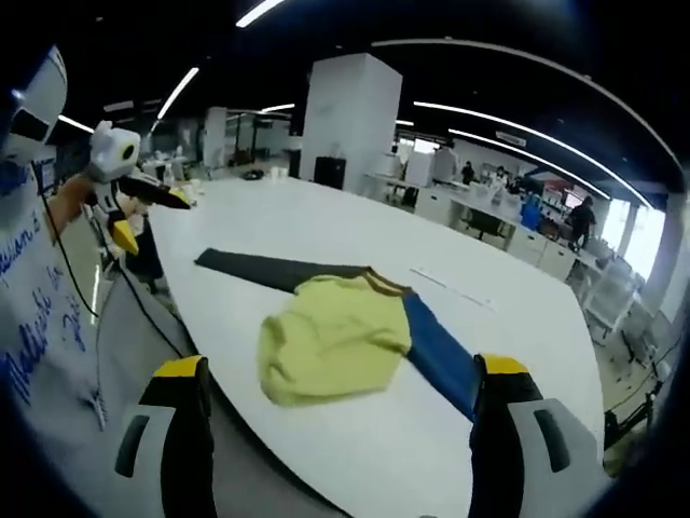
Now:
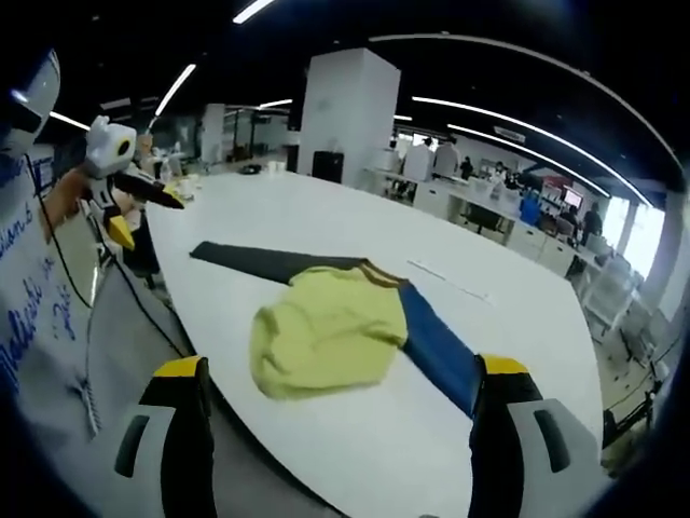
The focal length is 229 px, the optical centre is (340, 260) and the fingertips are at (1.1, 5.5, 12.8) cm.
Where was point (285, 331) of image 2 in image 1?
[291, 340]
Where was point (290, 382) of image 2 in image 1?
[297, 390]
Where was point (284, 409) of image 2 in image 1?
[290, 416]
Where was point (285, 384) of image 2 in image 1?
[292, 392]
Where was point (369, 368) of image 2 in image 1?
[374, 375]
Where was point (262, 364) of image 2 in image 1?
[270, 372]
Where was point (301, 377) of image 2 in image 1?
[307, 384]
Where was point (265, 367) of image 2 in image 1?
[273, 375]
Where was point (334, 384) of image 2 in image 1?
[340, 391]
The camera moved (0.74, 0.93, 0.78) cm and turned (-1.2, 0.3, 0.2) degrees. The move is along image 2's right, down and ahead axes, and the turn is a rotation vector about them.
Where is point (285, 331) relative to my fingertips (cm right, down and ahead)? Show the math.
Same point in image 1: (291, 340)
Lens distortion: small
Without the rotation = (291, 340) rotated by (1.2, -0.3, -0.2) degrees = (290, 335)
Shift in x = 290 - 285 = 5 px, too small to triangulate
Estimated depth ≈ 33.1 cm
Right of the camera ≈ -8.5 cm
Down from the camera ≈ 10.9 cm
Offset = (right, down, depth) - fingertips = (-8.5, 10.9, 33.1) - (1.1, 5.5, 12.8) = (-9.6, 5.4, 20.3) cm
Between the fingers? no
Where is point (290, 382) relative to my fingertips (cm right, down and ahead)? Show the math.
Same point in image 1: (297, 390)
Lens distortion: too large to triangulate
Estimated depth ≈ 26.6 cm
Right of the camera ≈ -6.6 cm
Down from the camera ≈ 16.1 cm
Offset = (right, down, depth) - fingertips = (-6.6, 16.1, 26.6) - (1.1, 5.5, 12.8) = (-7.7, 10.6, 13.8) cm
Between the fingers? no
